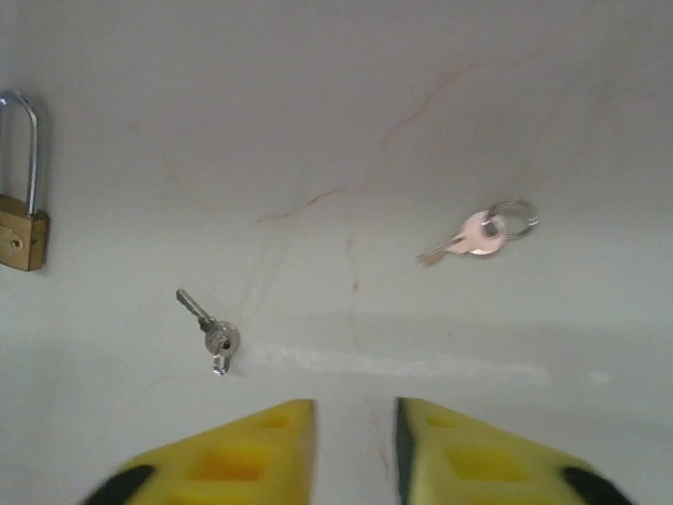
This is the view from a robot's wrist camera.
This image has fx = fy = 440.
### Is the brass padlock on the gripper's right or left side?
Left

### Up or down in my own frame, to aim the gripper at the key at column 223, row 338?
Down

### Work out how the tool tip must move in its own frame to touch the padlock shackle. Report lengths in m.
0.137m to the left / 0.051m up / 0.118m forward

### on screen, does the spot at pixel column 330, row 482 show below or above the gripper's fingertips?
Below

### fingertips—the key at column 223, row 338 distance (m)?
0.104m

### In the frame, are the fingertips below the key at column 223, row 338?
Yes

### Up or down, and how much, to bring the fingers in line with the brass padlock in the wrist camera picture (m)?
0.007m up

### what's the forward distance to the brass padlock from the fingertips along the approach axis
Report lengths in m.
0.101m

